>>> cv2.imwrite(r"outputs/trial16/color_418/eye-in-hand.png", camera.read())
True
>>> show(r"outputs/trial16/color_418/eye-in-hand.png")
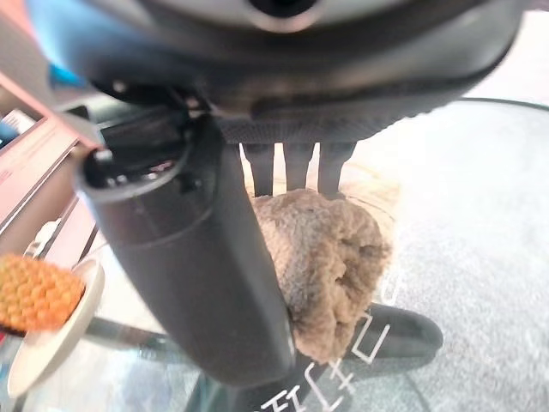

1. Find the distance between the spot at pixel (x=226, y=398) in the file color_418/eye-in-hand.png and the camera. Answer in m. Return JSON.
{"estimate_m": 0.173}
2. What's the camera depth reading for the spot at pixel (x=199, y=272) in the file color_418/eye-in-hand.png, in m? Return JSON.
{"estimate_m": 0.061}
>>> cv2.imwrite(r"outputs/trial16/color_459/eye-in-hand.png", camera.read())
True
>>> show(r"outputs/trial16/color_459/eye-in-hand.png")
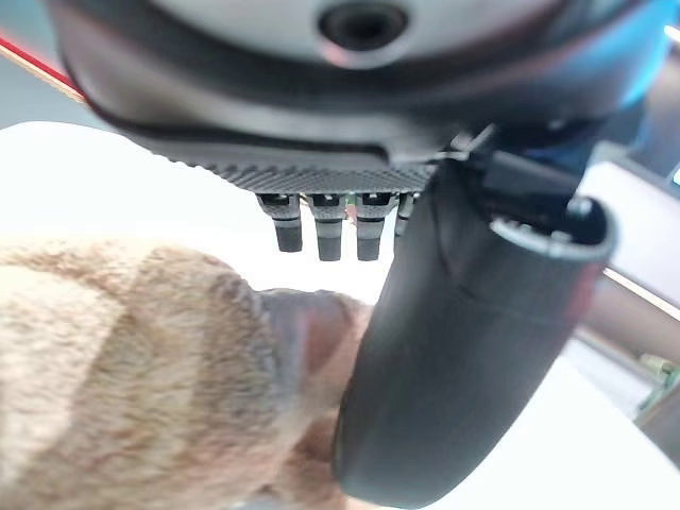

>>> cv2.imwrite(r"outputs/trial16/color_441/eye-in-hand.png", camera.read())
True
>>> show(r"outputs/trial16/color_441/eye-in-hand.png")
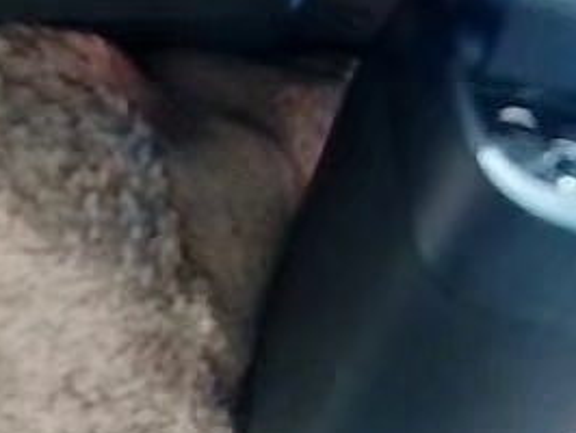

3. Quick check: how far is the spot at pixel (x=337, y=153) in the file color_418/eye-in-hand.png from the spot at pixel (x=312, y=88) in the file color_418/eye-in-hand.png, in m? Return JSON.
{"estimate_m": 0.053}
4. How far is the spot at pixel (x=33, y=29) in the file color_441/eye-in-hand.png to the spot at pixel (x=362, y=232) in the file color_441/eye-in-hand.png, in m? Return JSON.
{"estimate_m": 0.039}
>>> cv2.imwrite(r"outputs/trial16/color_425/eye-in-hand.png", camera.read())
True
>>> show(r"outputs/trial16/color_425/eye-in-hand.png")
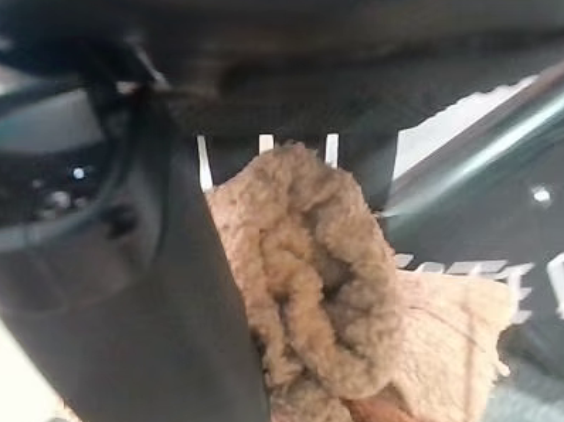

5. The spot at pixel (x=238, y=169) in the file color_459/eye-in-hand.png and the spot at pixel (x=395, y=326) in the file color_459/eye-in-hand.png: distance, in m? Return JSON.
{"estimate_m": 0.047}
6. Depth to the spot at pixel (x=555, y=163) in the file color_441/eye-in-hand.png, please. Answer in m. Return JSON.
{"estimate_m": 0.052}
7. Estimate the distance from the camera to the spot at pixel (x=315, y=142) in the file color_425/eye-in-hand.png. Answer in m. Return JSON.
{"estimate_m": 0.093}
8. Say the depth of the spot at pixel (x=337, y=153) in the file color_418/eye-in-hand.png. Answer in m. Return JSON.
{"estimate_m": 0.097}
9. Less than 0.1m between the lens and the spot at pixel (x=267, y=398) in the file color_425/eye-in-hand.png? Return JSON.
{"estimate": true}
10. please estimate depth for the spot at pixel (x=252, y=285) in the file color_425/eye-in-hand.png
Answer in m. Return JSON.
{"estimate_m": 0.081}
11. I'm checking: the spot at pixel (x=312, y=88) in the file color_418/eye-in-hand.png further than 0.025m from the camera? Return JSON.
{"estimate": true}
